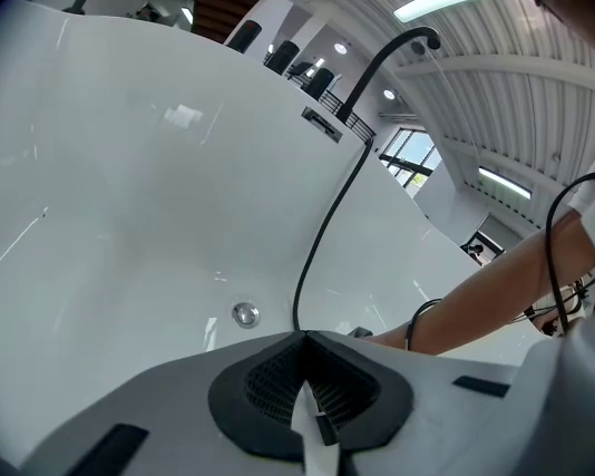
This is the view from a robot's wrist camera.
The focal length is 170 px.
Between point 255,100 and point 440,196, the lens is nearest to point 255,100.
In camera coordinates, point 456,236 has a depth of 3607 millimeters.
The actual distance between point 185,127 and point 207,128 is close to 45 millimeters.
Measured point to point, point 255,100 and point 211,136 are 114 millimeters apart.
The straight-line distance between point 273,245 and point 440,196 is 6067 millimeters.
